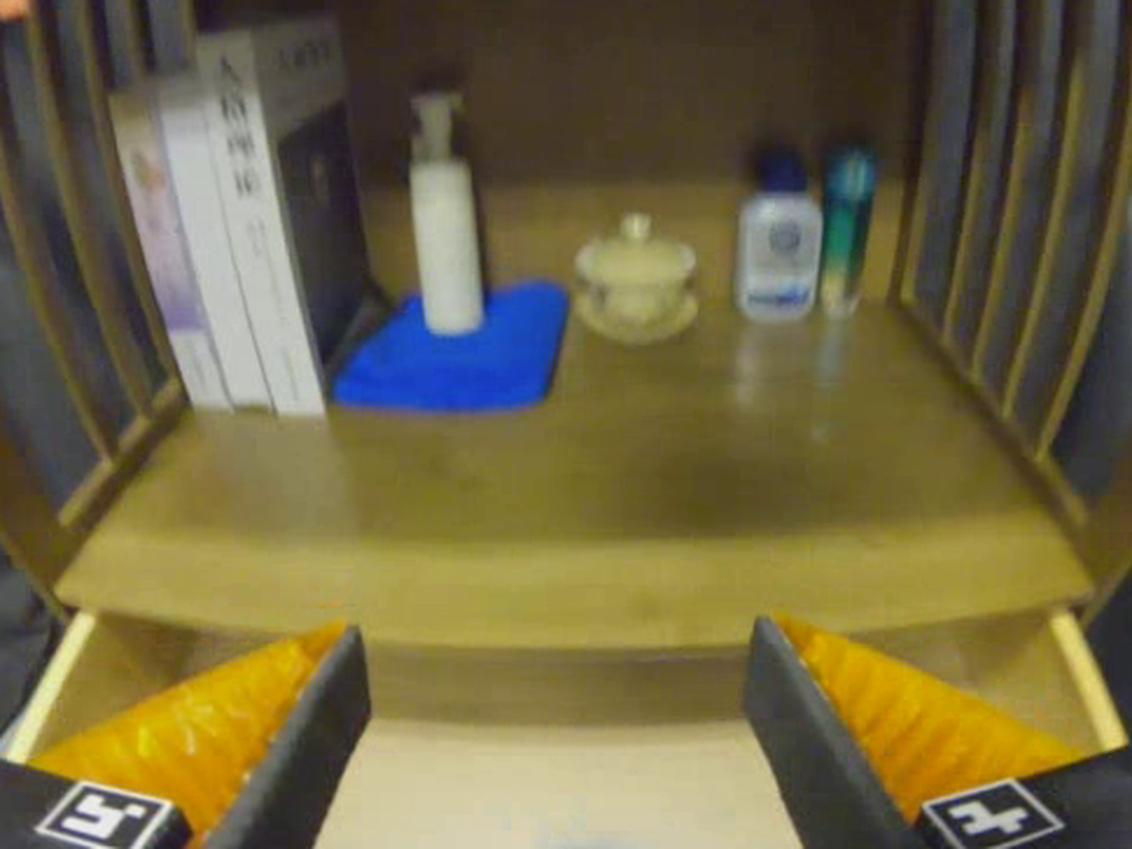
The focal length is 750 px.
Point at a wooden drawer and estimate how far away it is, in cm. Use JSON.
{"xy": [456, 829], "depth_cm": 29.6}
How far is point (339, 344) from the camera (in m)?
0.481
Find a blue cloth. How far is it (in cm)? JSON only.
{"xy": [456, 355], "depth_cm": 46.8}
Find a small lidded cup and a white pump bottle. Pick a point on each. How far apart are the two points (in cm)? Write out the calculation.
Small lidded cup: pixel (638, 281), depth ≈ 48.5 cm
White pump bottle: pixel (446, 222), depth ≈ 49.6 cm
Offset in the image plane ≈ 13.5 cm
Depth offset = 49.6 - 48.5 = 1.1 cm
Total distance = √(offset in the image plane² + depth offset²) = √(13.5² + 1.1²) = 13.5 cm
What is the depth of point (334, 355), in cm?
47.3
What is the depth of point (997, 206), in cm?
41.4
